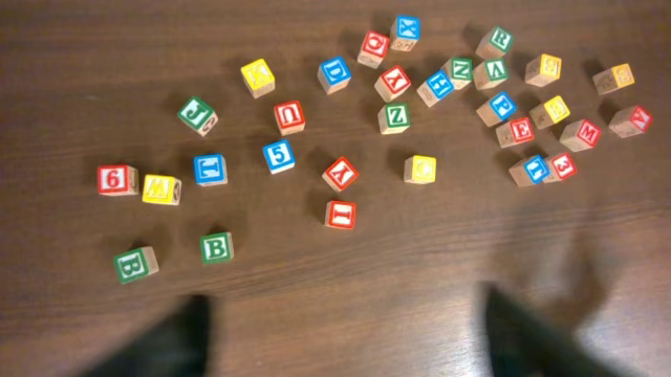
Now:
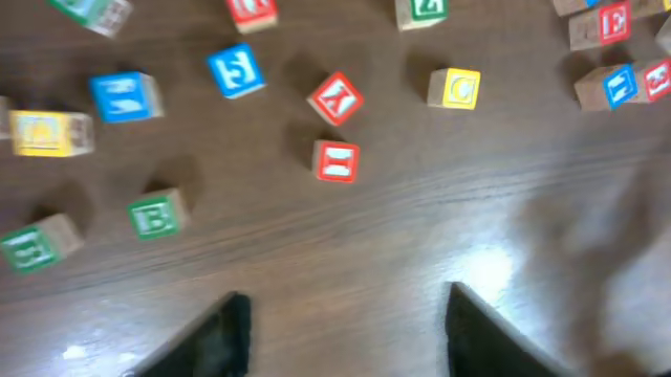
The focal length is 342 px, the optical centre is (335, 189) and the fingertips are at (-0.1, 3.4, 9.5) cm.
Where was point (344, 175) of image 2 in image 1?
[346, 224]
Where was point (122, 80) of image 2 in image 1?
[211, 158]
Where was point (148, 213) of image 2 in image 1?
[213, 243]
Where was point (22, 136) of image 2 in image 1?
[148, 189]
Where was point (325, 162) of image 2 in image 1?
[333, 214]
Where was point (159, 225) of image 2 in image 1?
[219, 253]
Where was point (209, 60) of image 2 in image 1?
[263, 148]
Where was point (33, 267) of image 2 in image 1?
[131, 278]
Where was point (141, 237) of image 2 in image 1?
[205, 261]
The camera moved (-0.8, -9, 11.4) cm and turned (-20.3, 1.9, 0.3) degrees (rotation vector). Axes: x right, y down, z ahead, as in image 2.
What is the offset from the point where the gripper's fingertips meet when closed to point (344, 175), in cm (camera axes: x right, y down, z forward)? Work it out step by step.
Match in image 1: (346, 224)
Lens distortion: small
Corrected for the turn = (346, 224) rotated by (20.3, -1.9, -0.3) degrees = (335, 101)
Parallax in y = 101 − 175 = -74 px
Pixels from centre = 101 − 189 = -88 px
Depth = (focal length × move down − pixels from centre × move ahead) / parallax = (342 × (-9) − (-88) × 11.4) / (-74) = (-3078 − (-1003.2)) / (-74) = -2074.8 / (-74) = 28.0 cm
Right of the camera = (x − centre x) × depth / focal length = (344 − 335) × 28.0 / 342 = 0.7 cm
Down from the camera = (y − centre y) × depth / focal length = (175 − 189) × 28.0 / 342 = -1.1 cm
From the fingertips = (right, down, depth) − fingertips = (0.7, -1.1, 28.0) − (-0.1, 3.4, 9.5) = (0.8, -4.5, 18.5) cm
Between the fingers? no
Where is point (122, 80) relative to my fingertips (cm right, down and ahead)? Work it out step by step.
Match in image 1: (211, 158)
Lens distortion: small
Corrected for the turn = (211, 158) rotated by (20.3, -1.9, -0.3) degrees = (184, 25)
Parallax in x = 184 − 122 = 62 px
Pixels from centre = 184 − 335 = -151 px
Depth = (focal length × move right − pixels from centre × move ahead) / parallax = (342 × (-0.8) − (-151) × 11.4) / 62 = (-273.6 − (-1721.4)) / 62 = 1447.8 / 62 = 23.4 cm
Right of the camera ≈ -14.8 cm
Down from the camera ≈ -7.6 cm
From the fingertips = (right, down, depth) − fingertips = (-14.8, -7.6, 23.4) − (-0.1, 3.4, 9.5) = (-14.7, -11.0, 13.9) cm
Between the fingers? no
